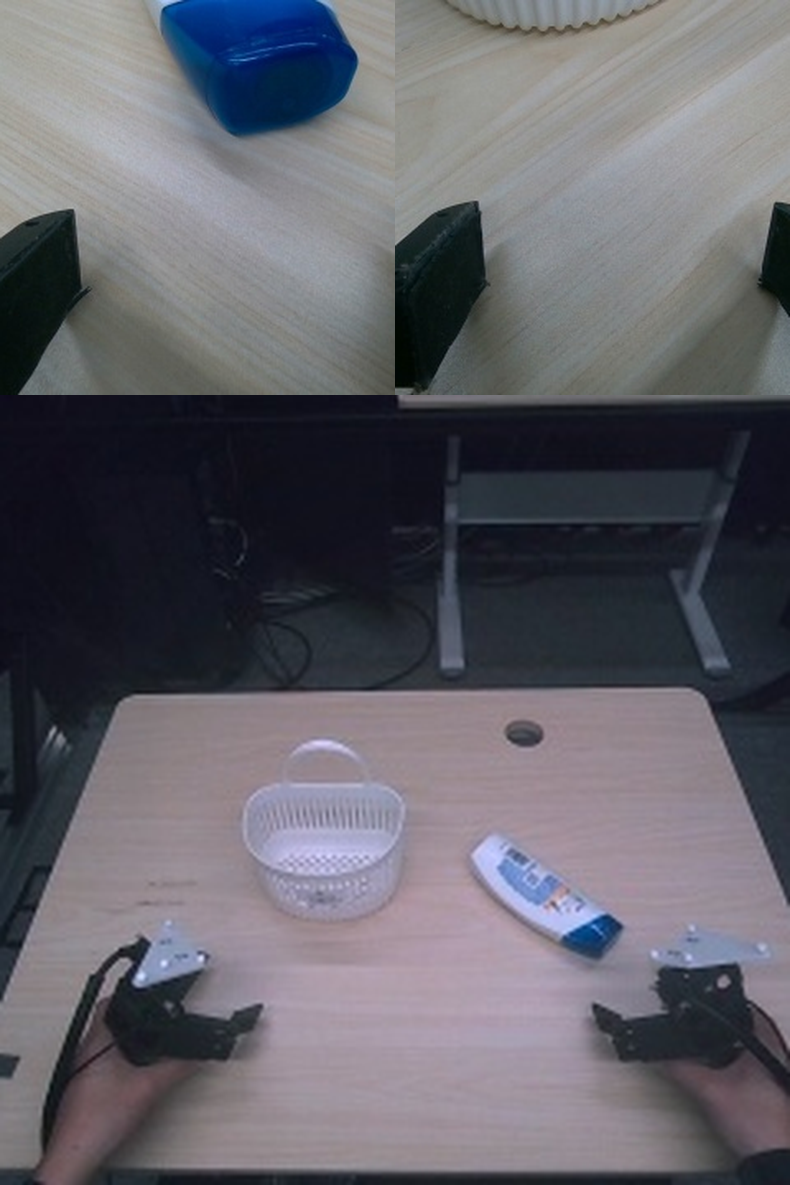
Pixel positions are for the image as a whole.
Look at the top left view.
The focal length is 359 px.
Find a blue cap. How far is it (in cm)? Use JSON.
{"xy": [260, 63], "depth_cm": 9.5}
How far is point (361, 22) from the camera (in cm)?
14.7
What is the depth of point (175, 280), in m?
0.098
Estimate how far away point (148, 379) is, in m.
0.087
